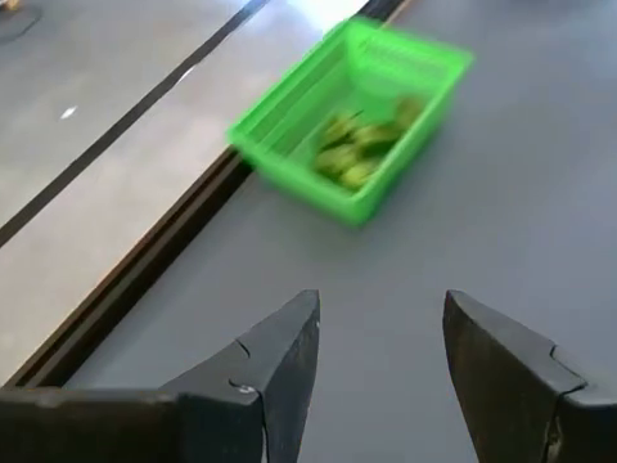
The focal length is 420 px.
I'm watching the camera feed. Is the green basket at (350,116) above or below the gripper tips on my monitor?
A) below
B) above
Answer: B)
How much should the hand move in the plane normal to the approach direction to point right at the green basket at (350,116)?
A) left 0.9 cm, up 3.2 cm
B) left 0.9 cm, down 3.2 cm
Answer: A)
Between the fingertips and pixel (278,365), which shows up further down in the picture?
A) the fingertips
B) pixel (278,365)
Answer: B)
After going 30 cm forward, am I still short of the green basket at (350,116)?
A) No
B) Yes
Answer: A)
